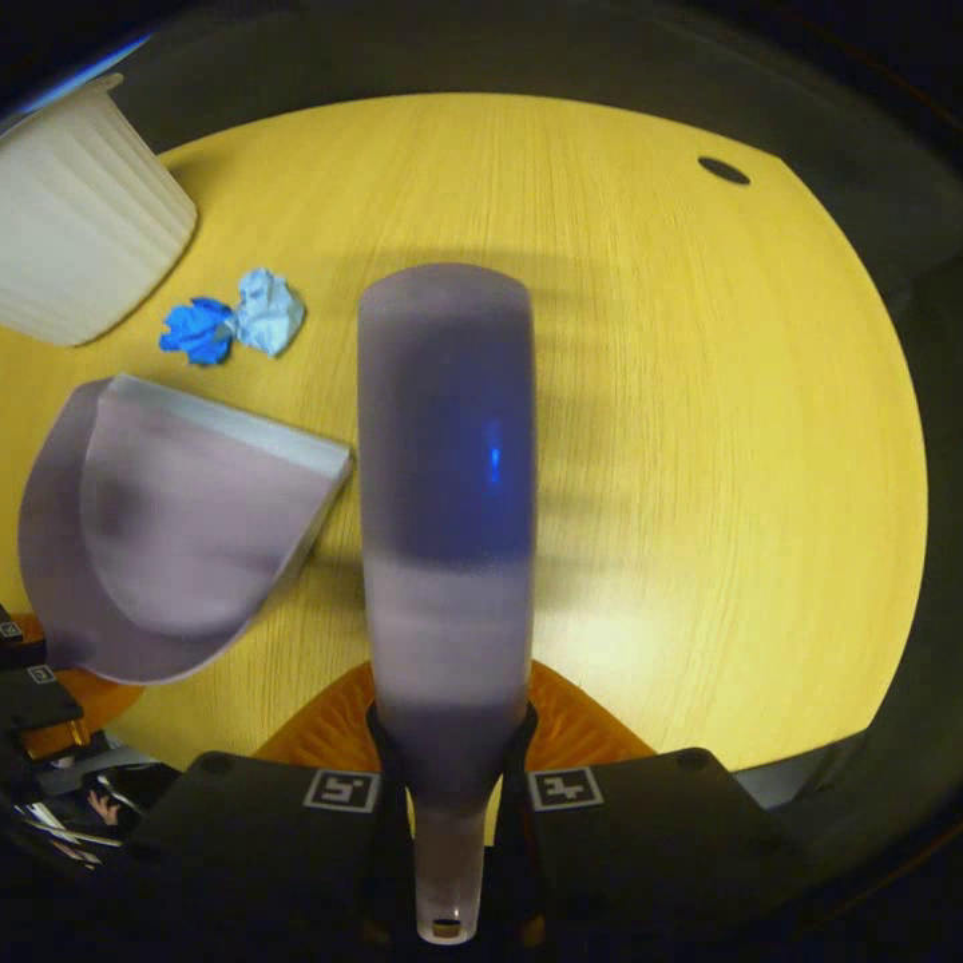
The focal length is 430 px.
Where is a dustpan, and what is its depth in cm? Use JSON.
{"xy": [170, 534], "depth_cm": 20.8}
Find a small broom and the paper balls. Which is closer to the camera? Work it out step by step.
Small broom: at (446, 507), depth ≈ 8.0 cm
Paper balls: at (202, 332), depth ≈ 19.3 cm
Compare the depths: 8.0 < 19.3
Closer: small broom
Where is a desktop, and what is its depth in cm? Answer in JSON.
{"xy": [718, 470], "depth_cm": 18.6}
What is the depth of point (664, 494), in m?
0.188
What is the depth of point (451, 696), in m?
0.085
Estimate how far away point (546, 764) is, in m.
0.077
